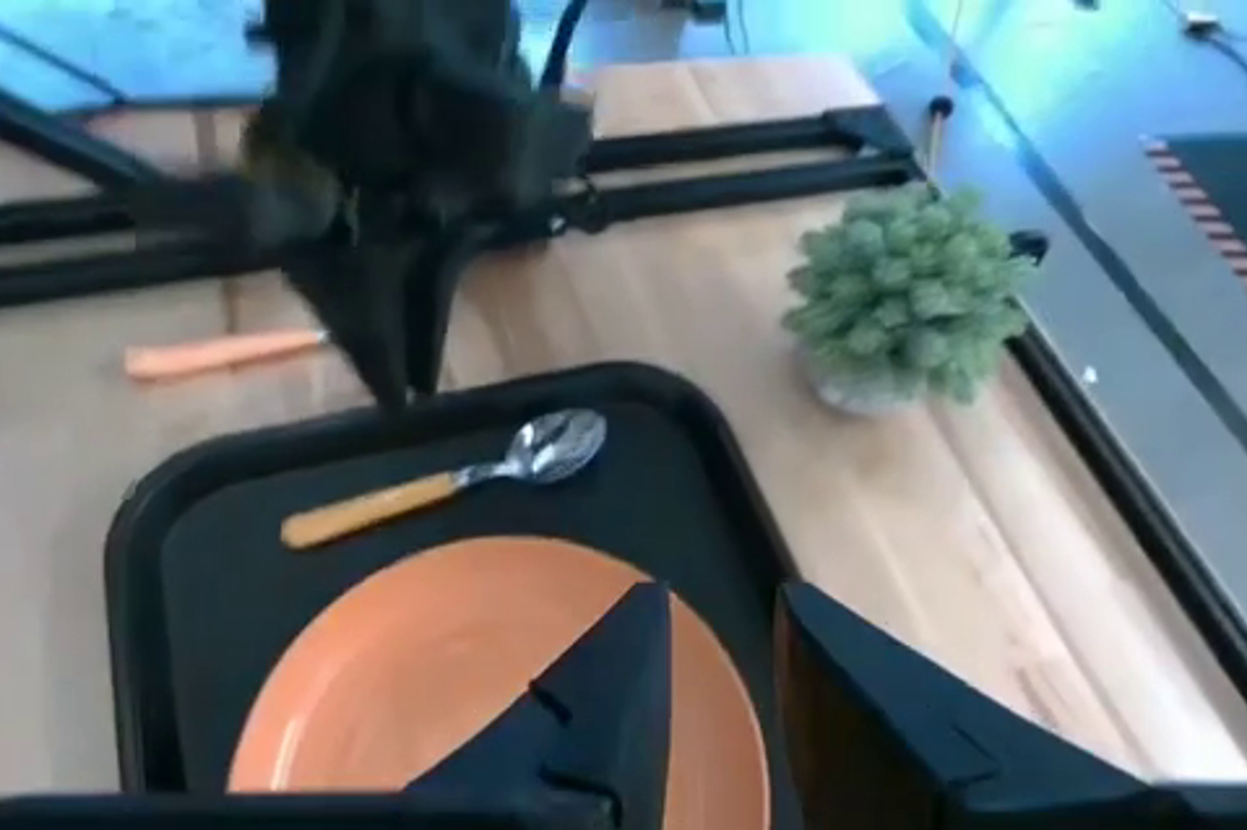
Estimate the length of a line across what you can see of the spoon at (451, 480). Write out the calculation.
Physical size: about 19.8 cm
Edge pixels: (281, 537), (605, 430)
Size in pixels = sqrt((605 - 281)^2 + (537 - 430)^2) = 341 px
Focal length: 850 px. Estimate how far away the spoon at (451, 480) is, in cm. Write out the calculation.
Distance from the camera = focal length * physical size / size in pixels = 850 * 19.8 / 341 = 49.4 cm
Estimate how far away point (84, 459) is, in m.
0.478
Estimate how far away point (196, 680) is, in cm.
42.6
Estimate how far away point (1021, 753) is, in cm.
6.4
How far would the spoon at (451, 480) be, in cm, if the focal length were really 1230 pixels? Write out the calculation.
Distance from the camera = focal length * physical size / size in pixels = 1230 * 19.8 / 341 = 71.4 cm
